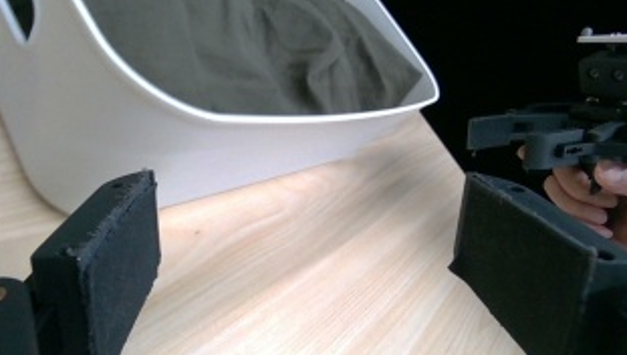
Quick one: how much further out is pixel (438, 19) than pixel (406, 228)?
91.1 cm
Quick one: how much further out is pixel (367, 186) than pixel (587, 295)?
31.0 cm
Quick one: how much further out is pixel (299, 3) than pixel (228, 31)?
7.9 cm
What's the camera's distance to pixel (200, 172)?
18.8 cm
